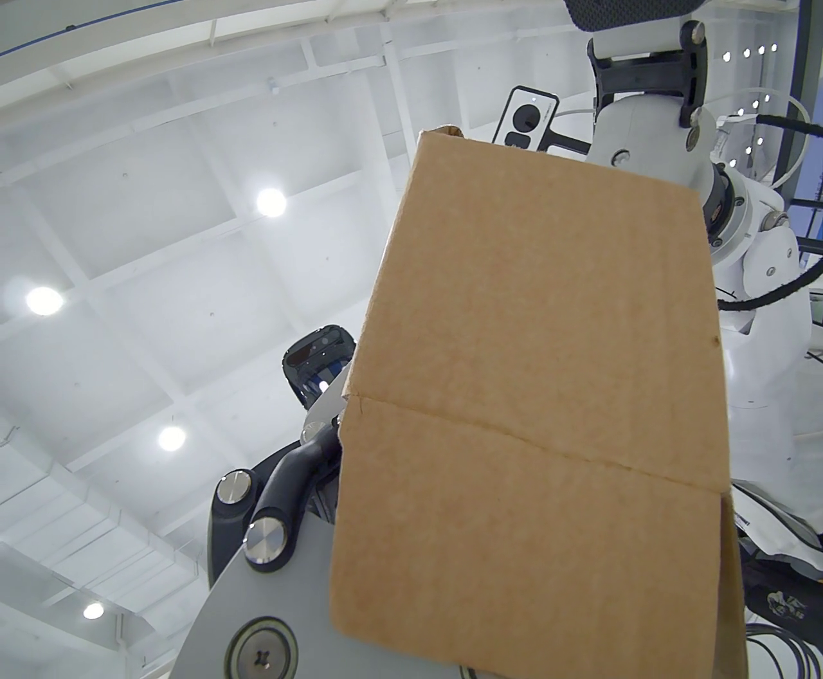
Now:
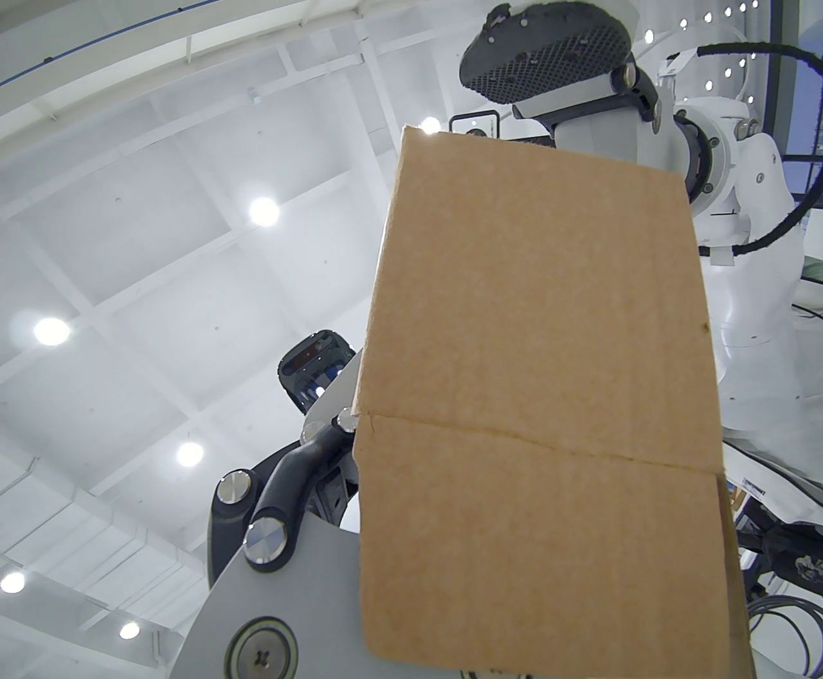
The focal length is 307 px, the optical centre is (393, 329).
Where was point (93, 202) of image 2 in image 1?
[100, 175]
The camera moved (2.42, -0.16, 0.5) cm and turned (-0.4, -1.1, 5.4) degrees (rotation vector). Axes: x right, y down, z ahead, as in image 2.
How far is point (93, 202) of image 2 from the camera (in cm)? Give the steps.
Same point in image 1: (100, 175)
Lens distortion: too large to triangulate
Depth: about 293.4 cm
